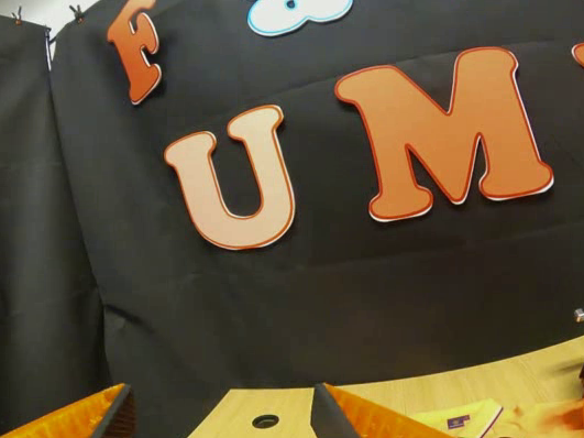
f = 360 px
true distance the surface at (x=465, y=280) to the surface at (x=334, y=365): 35 cm.
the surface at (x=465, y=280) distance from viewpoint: 64 cm.
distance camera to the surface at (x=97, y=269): 79 cm.
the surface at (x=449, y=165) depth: 60 cm.
